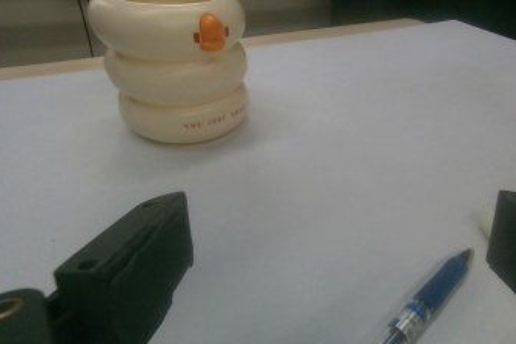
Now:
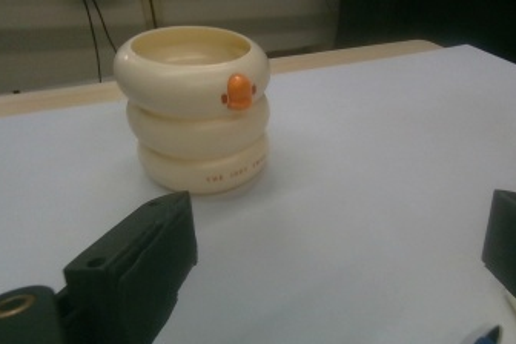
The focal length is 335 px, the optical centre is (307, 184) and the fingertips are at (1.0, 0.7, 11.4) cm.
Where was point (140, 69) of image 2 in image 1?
[113, 10]
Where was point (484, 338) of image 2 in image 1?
[455, 258]
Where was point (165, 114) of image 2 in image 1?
[140, 56]
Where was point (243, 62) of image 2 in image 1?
[216, 4]
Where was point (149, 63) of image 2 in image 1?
[122, 3]
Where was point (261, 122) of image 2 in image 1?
[239, 72]
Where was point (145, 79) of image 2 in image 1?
[119, 20]
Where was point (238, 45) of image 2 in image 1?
out of view
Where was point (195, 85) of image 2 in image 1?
[168, 24]
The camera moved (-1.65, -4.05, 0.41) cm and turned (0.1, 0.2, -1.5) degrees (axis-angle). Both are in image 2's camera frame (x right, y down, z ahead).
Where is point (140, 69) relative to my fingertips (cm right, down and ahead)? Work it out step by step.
Same point in image 1: (113, 10)
Lens distortion: small
Without the rotation = (113, 10) rotated by (-0.1, -0.2, 1.5) degrees = (116, 5)
Disparity in y = 5 - 69 = -64 px
Pixels from centre = 5 - 184 = -179 px
Depth = (focal length * move down - pixels from centre * move ahead) / disparity = (335 * (-4.05) - (-179) * 0.41) / (-64) = (-1356.75 - (-73.39)) / (-64) = -1283.36 / (-64) = 20.1 cm
Right of the camera = (x - centre x) * depth / focal length = (140 - 307) * 20.1 / 335 = -10.0 cm
Down from the camera = (y - centre y) * depth / focal length = (69 - 184) * 20.1 / 335 = -6.9 cm
Offset = (right, down, depth) - fingertips = (-10.0, -6.9, 20.1) - (1.0, 0.7, 11.4) = (-11.0, -7.6, 8.7) cm
If I closed now, would that point be between the fingertips? no
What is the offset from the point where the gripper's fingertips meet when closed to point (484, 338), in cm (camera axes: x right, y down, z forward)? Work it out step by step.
Same point in image 1: (455, 258)
Lens distortion: small
Without the rotation = (455, 258) rotated by (-0.1, -0.2, 1.5) degrees = (452, 262)
Disparity in y = 262 - 338 = -76 px
Pixels from centre = 262 - 184 = 78 px
Depth = (focal length * move down - pixels from centre * move ahead) / disparity = (335 * (-4.05) - 78 * 0.41) / (-76) = (-1356.75 - 31.98) / (-76) = -1388.73 / (-76) = 18.3 cm
Right of the camera: about 9.8 cm
Down from the camera: about 8.5 cm
Offset = (right, down, depth) - fingertips = (9.8, 8.5, 18.3) - (1.0, 0.7, 11.4) = (8.8, 7.8, 6.9) cm
If I closed now, would that point be between the fingertips? no
